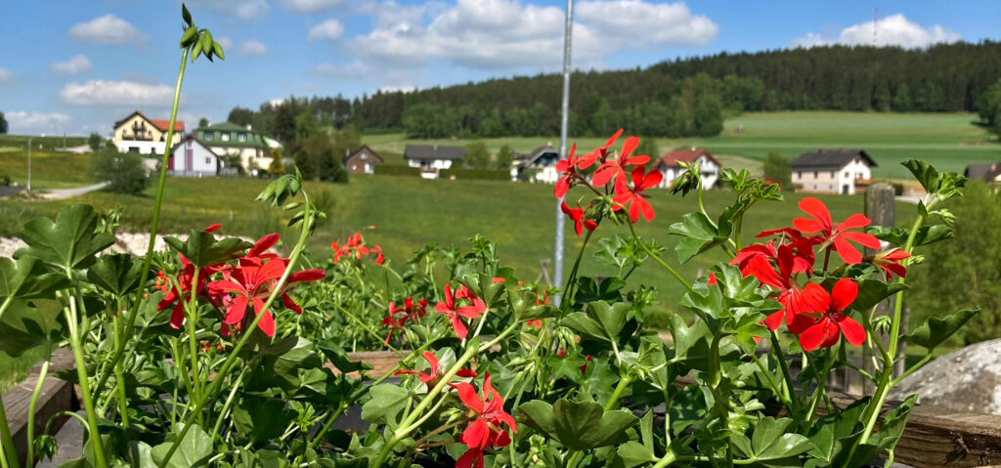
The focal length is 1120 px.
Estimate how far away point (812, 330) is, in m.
0.761
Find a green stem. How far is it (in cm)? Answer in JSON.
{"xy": [152, 226], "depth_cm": 76.6}
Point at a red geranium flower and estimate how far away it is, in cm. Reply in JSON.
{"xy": [258, 290], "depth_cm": 78.7}
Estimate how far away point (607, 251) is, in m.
1.063
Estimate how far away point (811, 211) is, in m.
0.803
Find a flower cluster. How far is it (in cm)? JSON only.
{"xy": [800, 263], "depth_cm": 78.5}
